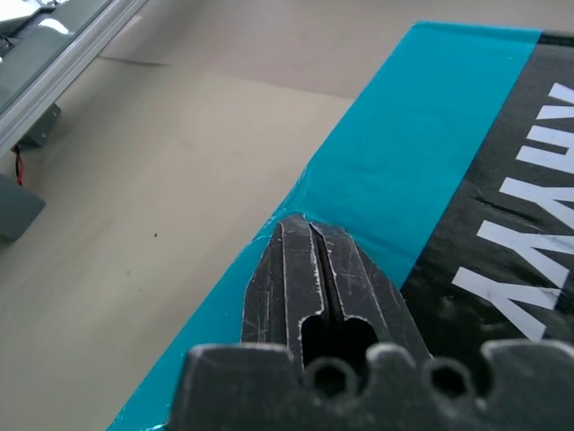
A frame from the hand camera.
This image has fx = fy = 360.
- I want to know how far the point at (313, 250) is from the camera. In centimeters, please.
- 7 cm
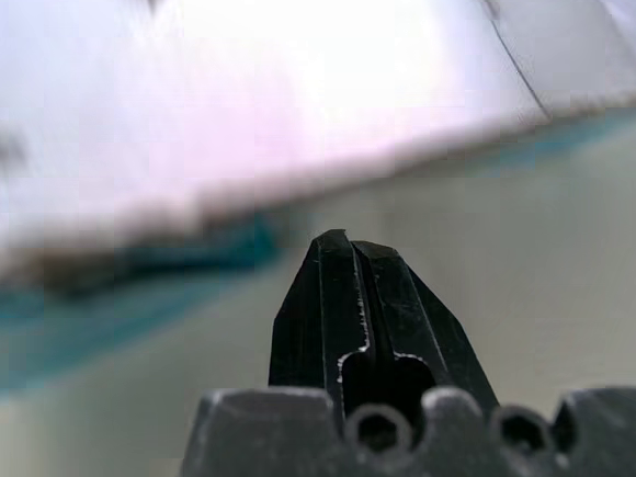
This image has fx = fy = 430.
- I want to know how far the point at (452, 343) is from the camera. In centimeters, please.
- 6 cm
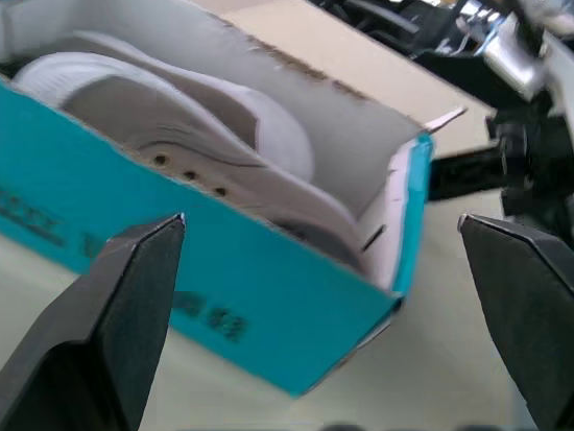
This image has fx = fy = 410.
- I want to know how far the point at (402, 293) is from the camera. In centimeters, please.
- 13 cm
